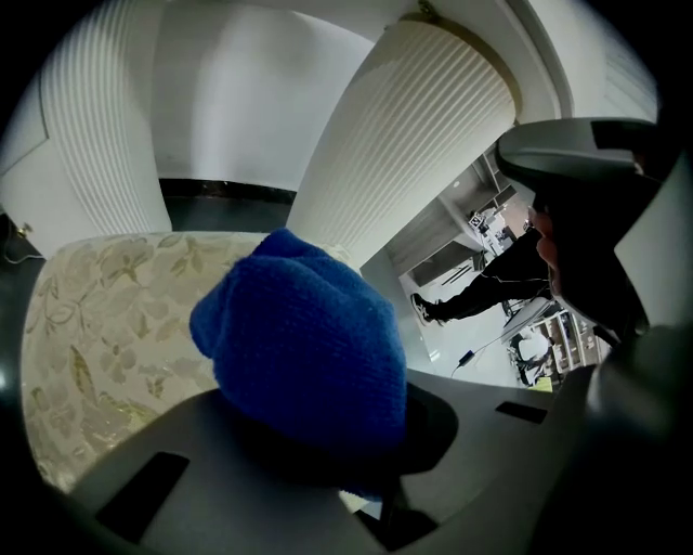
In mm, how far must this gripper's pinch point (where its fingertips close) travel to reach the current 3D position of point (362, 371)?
42

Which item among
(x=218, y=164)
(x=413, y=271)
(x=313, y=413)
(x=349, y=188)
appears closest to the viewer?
(x=313, y=413)

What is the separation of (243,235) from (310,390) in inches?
4.99

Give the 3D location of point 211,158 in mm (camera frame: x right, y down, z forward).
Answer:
(-506, -451, 429)

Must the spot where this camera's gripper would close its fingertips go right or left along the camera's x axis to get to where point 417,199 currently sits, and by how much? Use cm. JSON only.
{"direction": "right", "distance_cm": 13.0}

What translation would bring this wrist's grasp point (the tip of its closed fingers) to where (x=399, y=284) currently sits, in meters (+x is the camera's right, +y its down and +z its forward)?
(0.297, -0.018, 0.801)

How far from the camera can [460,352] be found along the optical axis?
4.513ft

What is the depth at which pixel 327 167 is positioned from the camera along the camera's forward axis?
26.3 centimetres

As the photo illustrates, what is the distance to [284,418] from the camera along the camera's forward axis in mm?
59

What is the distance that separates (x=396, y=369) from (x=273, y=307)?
0.069 m

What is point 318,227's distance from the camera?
34.7cm

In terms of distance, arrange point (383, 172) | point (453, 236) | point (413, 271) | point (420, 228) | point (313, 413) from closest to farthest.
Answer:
1. point (313, 413)
2. point (383, 172)
3. point (453, 236)
4. point (420, 228)
5. point (413, 271)

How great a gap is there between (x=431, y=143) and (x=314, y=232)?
0.923 feet

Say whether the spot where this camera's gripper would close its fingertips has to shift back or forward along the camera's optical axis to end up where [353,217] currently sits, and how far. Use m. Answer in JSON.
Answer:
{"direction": "forward", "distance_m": 0.196}

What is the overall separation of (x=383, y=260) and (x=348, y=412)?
3.020 ft

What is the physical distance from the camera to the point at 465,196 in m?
1.024

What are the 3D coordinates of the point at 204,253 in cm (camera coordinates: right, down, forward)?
(-10.2, -1.8, 9.6)

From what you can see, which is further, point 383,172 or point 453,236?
point 453,236

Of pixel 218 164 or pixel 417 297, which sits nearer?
pixel 218 164

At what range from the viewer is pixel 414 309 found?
1.332 meters

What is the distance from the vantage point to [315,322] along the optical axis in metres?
0.071

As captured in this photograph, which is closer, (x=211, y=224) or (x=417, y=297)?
(x=211, y=224)

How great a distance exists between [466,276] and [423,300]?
1.393 metres

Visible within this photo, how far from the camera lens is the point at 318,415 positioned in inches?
2.38

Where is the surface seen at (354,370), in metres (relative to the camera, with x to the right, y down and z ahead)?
(0.004, 0.042, 0.068)

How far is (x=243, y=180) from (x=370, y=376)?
2.670ft

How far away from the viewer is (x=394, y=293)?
85.9 cm
